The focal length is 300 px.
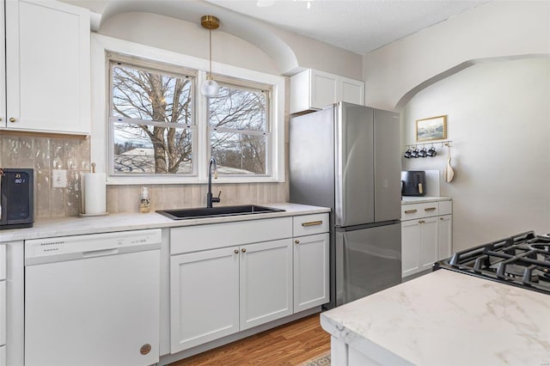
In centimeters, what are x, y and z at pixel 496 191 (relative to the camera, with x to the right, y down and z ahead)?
(250, 9, 340)

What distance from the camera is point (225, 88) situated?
2.84 meters

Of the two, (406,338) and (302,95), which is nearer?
(406,338)

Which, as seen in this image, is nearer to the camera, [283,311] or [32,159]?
[32,159]

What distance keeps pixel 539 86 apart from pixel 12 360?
471 cm

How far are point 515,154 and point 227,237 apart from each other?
3243mm

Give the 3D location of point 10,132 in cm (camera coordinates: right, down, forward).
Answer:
(-157, -30, 179)

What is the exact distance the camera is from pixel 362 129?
2660 millimetres

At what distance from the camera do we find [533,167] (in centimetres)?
314

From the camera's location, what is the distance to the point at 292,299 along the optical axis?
7.88ft

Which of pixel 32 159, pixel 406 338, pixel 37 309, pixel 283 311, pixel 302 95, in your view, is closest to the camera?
pixel 406 338

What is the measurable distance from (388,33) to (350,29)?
0.42 m

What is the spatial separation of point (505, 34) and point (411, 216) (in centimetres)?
181

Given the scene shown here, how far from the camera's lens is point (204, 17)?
2498 millimetres

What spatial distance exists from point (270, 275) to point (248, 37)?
216 centimetres

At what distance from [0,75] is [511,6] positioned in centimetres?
352

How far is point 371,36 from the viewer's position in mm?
3049

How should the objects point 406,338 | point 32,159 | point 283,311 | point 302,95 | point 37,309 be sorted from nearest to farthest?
point 406,338, point 37,309, point 32,159, point 283,311, point 302,95

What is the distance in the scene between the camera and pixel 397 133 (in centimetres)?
292

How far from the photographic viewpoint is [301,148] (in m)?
2.96

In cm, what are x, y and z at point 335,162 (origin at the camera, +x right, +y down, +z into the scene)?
(52, -17, 259)

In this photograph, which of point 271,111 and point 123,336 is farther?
point 271,111

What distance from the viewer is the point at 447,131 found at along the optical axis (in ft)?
12.6
